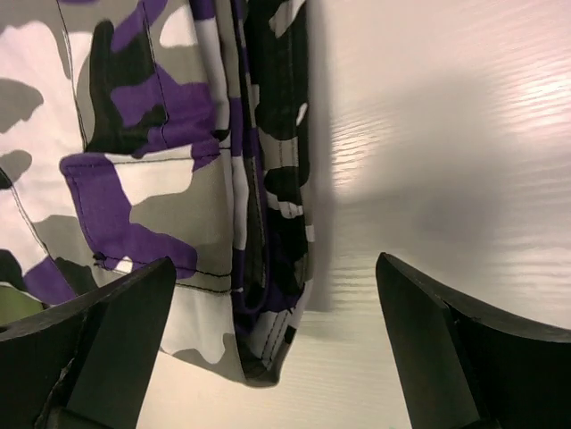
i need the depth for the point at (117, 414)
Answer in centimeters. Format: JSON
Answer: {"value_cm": 9.9}
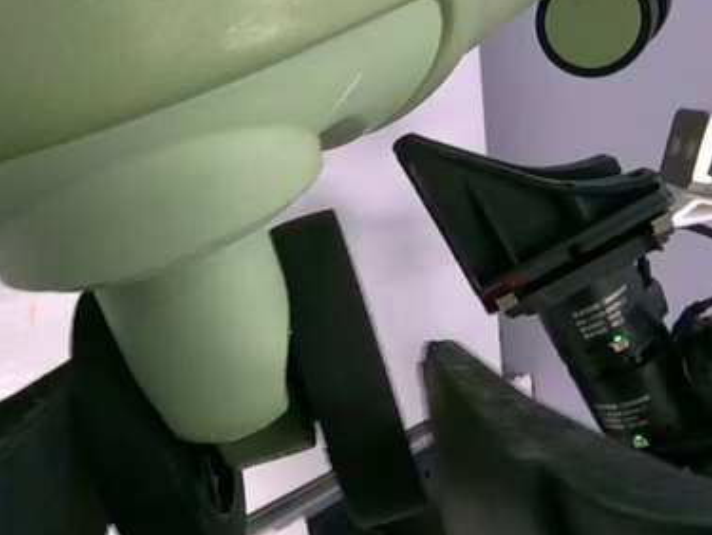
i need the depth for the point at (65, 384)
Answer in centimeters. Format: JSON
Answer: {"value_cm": 11.2}
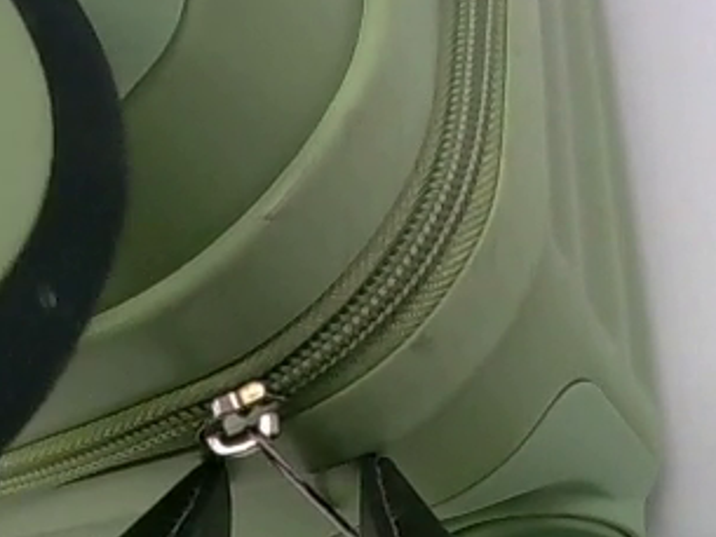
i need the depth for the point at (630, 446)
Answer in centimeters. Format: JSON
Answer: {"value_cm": 16.1}
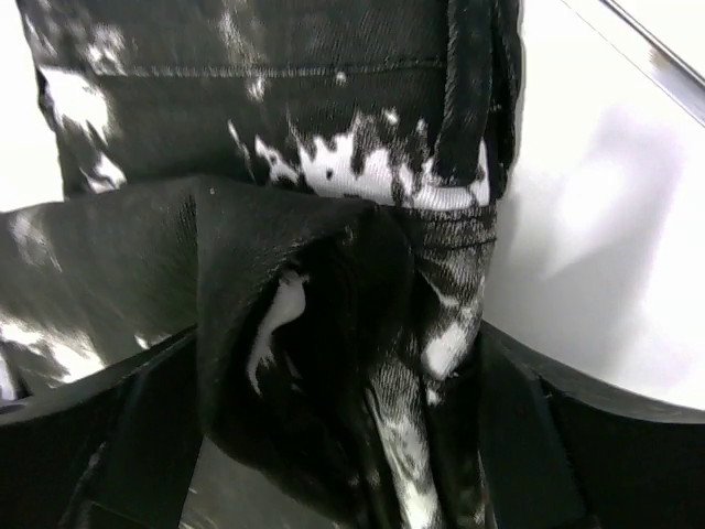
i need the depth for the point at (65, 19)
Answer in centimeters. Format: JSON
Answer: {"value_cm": 14.9}
